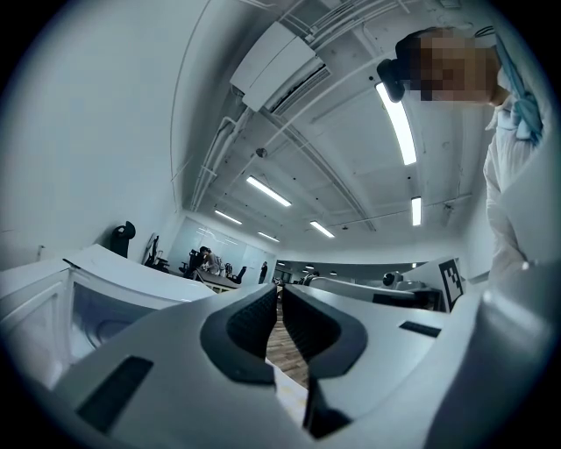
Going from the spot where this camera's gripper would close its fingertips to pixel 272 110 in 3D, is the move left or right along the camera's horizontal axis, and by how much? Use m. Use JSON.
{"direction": "left", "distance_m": 0.115}

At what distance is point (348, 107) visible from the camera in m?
1.485

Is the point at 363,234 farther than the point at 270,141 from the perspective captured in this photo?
Yes

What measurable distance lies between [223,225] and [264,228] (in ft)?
5.477

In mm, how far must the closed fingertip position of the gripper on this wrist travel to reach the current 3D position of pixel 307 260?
5358

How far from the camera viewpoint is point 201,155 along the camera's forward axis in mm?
2750

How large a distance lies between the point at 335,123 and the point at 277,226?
4.416m

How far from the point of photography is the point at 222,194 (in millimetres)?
4967

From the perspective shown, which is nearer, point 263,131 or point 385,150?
point 385,150

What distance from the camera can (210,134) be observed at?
229.0 cm

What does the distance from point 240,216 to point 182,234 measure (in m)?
2.413

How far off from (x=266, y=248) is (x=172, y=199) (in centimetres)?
377.9

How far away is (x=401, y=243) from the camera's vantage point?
138.93 inches

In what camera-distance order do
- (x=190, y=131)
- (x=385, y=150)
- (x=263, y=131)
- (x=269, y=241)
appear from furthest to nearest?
(x=269, y=241), (x=263, y=131), (x=385, y=150), (x=190, y=131)

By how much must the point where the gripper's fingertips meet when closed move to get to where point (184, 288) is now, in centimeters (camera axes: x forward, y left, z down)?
(23.1, 31.2, 15.7)

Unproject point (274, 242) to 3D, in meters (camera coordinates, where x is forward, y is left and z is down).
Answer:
(5.484, 0.239, 0.860)

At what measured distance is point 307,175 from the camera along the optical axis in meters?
3.142

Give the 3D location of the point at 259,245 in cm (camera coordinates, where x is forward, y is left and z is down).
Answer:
(535.0, 88.2, 95.3)

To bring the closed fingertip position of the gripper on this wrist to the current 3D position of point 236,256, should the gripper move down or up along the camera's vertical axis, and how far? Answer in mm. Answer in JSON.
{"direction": "down", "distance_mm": 1294}

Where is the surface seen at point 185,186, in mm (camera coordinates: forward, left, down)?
(3110, 2596, -973)

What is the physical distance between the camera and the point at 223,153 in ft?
6.880

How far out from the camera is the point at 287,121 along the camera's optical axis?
1.897 m

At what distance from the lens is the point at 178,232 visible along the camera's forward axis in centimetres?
427.7

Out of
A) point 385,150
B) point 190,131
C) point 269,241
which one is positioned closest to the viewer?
point 190,131

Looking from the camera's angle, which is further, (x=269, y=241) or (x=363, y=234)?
(x=269, y=241)

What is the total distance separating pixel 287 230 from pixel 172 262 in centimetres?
468.8

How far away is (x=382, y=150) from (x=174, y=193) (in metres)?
4.345
